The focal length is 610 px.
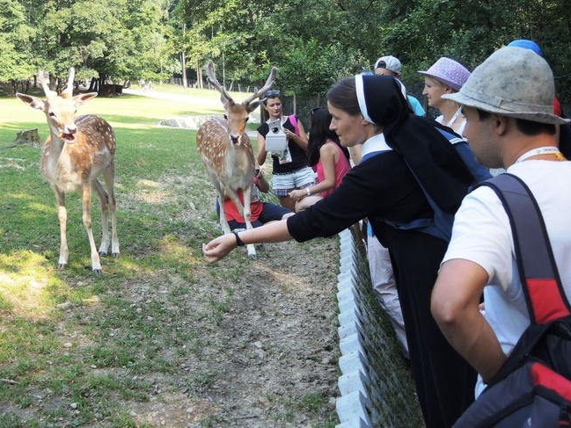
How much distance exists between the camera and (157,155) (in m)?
14.2

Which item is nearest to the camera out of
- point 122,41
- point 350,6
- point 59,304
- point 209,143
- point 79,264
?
point 59,304

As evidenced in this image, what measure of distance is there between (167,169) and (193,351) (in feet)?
27.1

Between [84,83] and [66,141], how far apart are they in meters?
47.4

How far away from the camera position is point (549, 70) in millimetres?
1612

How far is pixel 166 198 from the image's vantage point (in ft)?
32.2

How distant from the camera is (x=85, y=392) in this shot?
390 cm

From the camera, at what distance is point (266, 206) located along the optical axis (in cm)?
801

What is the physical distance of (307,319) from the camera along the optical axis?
5501mm

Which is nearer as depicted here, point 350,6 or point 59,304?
point 59,304

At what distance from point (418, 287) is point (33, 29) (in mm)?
49487

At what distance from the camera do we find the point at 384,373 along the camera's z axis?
3813 millimetres

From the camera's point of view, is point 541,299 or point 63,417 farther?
point 63,417

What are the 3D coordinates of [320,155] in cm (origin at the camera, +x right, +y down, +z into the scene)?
(34, -55, 583)

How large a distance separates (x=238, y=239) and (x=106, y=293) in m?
3.52

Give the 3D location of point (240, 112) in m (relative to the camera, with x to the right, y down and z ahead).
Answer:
(-0.54, -1.22, 7.31)

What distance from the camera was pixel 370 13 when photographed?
23.6 metres

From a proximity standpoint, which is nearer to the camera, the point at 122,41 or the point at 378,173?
the point at 378,173

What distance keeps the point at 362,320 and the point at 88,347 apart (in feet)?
6.71

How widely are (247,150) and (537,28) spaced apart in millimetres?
11668

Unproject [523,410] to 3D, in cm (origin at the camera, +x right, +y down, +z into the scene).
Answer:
(51, 43, 131)

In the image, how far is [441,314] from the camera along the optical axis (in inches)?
54.7

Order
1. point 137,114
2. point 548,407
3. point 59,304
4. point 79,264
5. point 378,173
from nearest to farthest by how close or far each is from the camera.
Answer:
point 548,407
point 378,173
point 59,304
point 79,264
point 137,114
